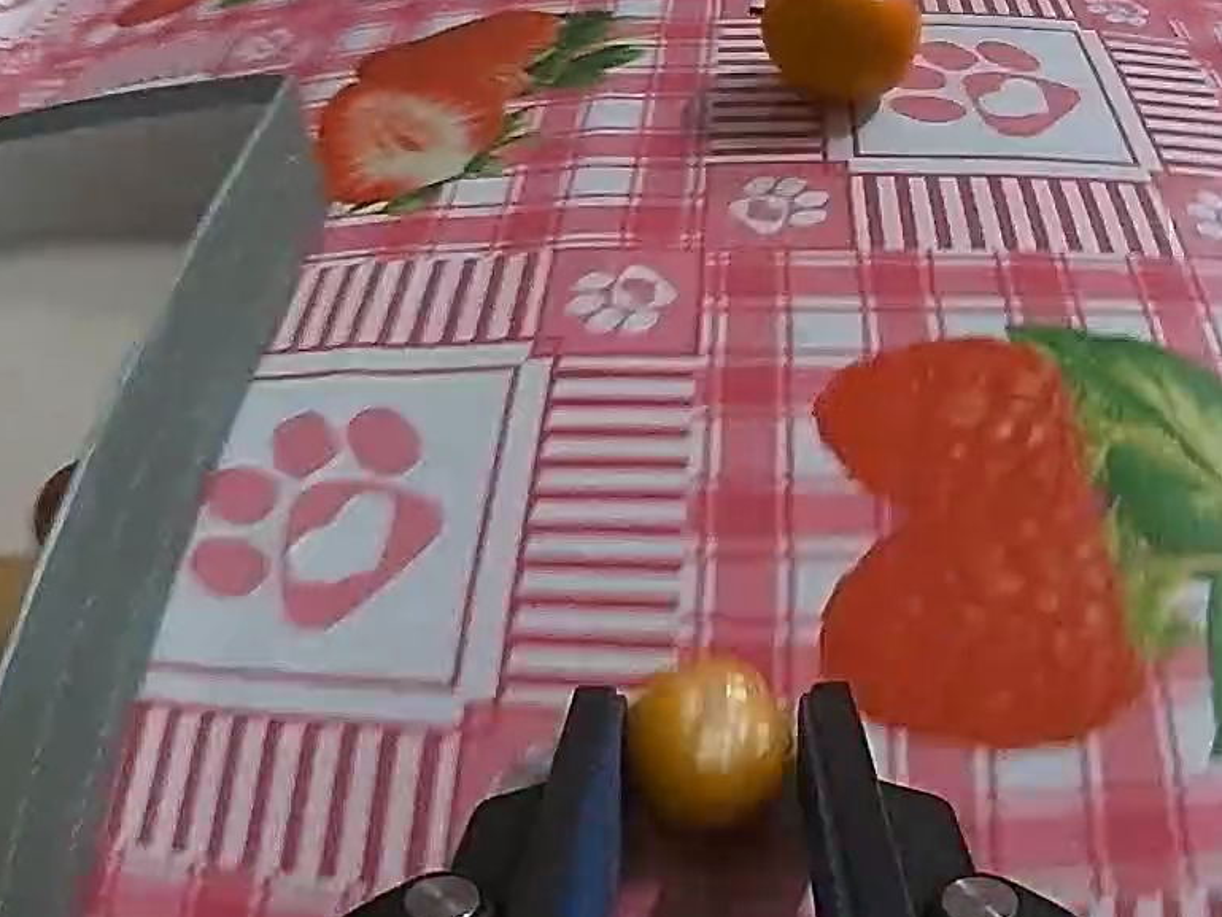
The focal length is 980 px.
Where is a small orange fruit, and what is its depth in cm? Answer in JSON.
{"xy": [707, 739], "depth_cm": 10.9}
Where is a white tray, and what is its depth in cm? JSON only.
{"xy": [119, 553], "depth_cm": 12.8}
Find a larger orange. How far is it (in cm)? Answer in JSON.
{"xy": [838, 29], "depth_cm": 19.6}
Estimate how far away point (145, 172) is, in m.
0.192
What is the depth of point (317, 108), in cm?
23.4
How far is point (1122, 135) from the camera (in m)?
0.206
